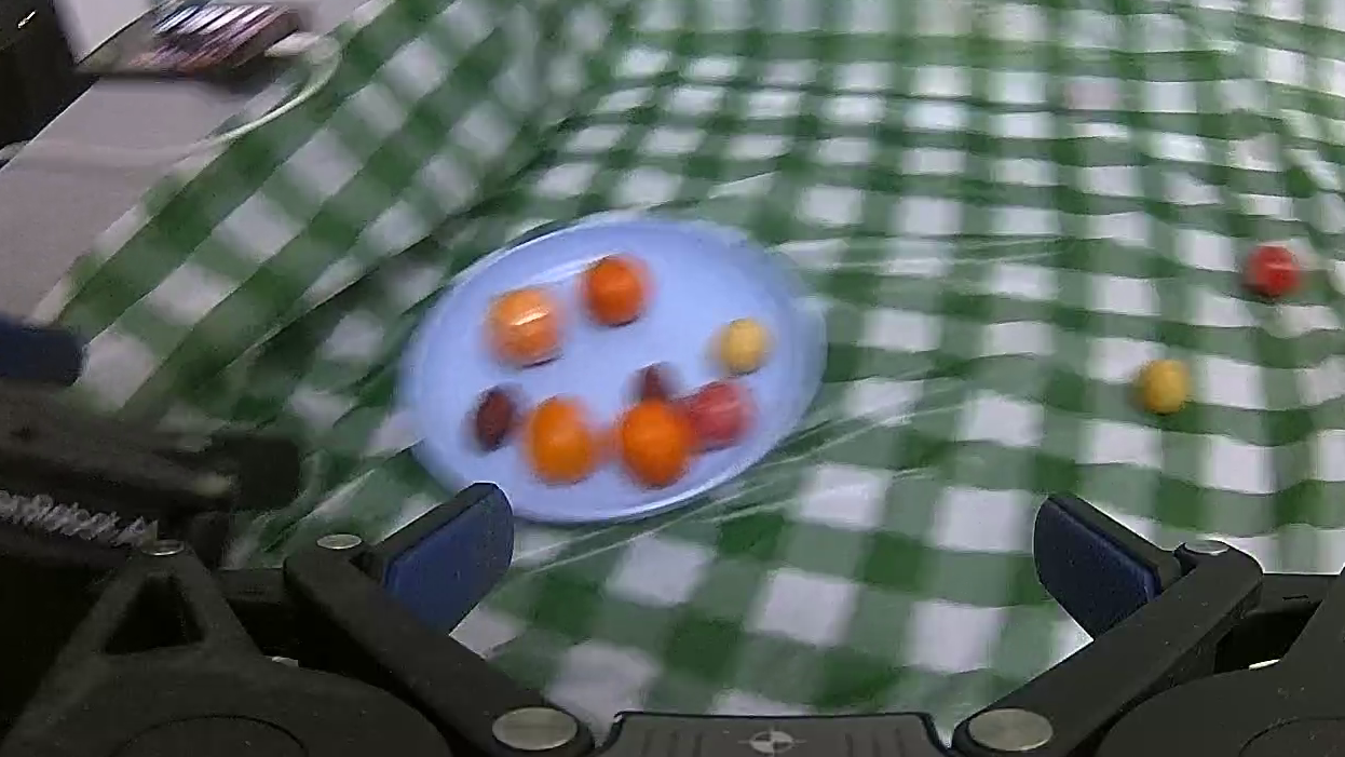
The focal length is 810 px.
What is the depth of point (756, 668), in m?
0.284
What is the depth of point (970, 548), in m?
0.319
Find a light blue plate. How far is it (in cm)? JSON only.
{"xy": [712, 276], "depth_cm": 43.8}
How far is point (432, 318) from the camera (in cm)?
39.4
